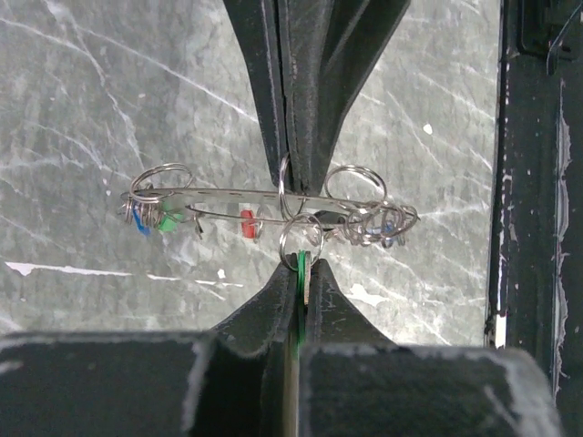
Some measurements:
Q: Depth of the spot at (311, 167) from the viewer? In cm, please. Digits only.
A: 11.5
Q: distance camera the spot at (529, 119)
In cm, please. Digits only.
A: 39.3
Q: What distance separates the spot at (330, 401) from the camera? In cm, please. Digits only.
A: 3.1
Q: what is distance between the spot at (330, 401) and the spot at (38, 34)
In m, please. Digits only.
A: 0.449
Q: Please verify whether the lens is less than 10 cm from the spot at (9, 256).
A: nope
